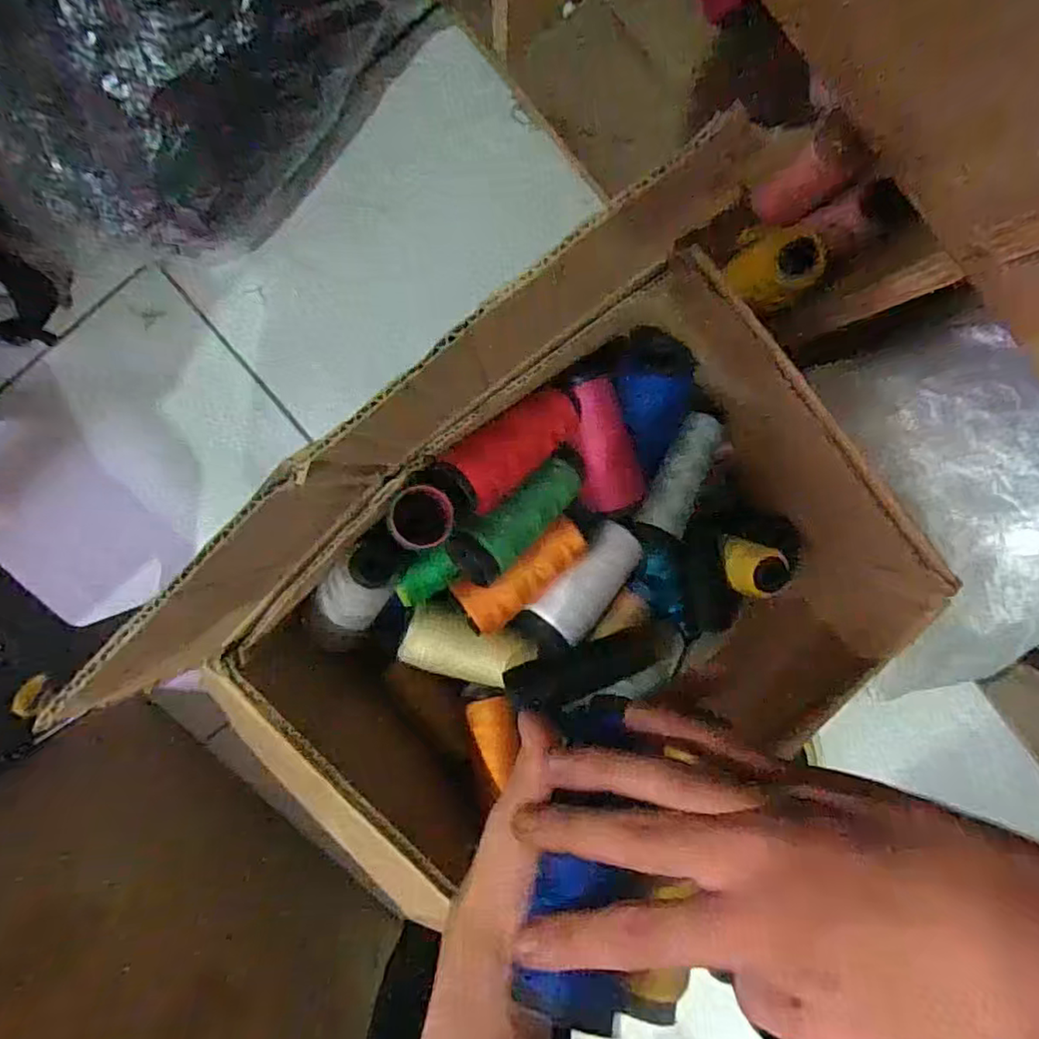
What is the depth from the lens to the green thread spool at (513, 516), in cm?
43.7
